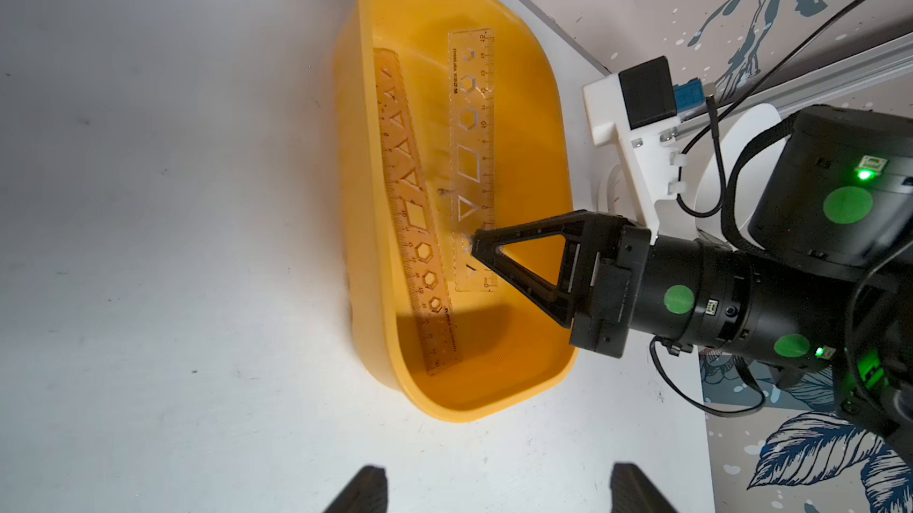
If you want to line up with the pinkish stencil ruler at pixel (415,210), is it a left or a right move?
left
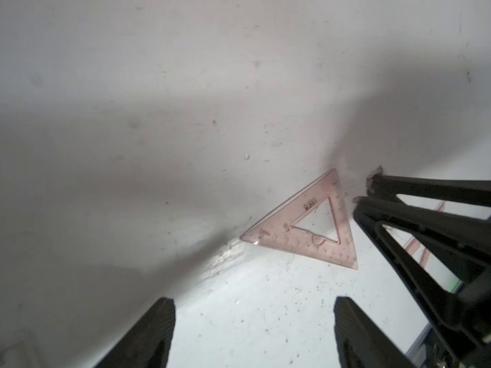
If you want to line up with the pink triangle ruler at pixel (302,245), is it a left or a right move?
right
